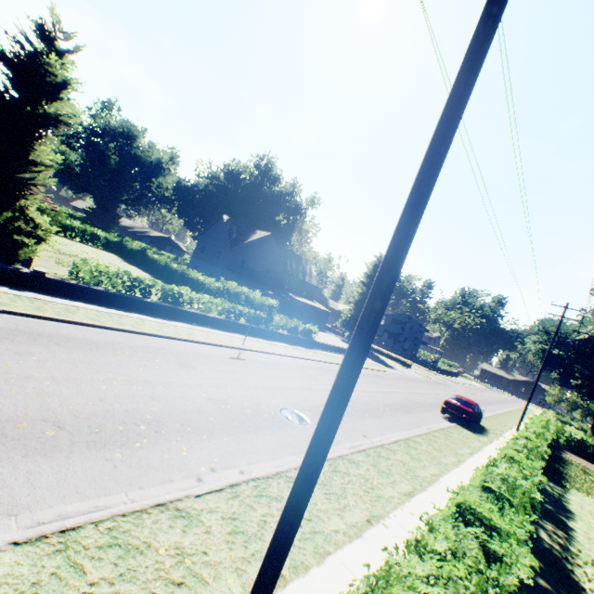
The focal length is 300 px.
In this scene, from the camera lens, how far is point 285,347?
21.9 m

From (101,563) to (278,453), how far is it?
15.2 feet

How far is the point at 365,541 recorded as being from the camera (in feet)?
18.5

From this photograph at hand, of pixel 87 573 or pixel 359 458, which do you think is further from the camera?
pixel 359 458

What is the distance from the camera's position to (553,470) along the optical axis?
17125mm

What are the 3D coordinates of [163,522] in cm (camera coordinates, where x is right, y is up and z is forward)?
(-198, -335, 441)

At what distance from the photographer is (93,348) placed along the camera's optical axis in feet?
31.1

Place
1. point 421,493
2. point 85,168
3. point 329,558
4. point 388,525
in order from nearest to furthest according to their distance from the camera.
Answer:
point 329,558
point 388,525
point 421,493
point 85,168

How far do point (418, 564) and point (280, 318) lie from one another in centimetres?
2123

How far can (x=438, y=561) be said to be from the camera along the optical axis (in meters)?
3.83

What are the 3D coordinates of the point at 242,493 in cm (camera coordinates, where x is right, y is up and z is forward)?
(-103, -372, 563)

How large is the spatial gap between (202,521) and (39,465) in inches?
107

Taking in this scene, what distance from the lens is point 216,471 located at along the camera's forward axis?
6141 mm

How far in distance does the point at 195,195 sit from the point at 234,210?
28.0 ft

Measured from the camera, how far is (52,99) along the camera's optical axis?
1226 cm

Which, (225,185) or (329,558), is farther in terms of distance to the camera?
(225,185)

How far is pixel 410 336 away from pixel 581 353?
1260 inches

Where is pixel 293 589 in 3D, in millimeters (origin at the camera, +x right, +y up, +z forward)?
(-46, -4129, 4188)

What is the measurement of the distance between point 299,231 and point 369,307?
202ft

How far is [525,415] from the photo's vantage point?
1690 inches

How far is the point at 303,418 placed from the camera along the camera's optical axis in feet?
34.7

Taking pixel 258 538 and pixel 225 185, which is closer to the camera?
pixel 258 538

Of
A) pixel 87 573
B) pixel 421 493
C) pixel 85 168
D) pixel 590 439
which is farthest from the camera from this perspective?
pixel 85 168
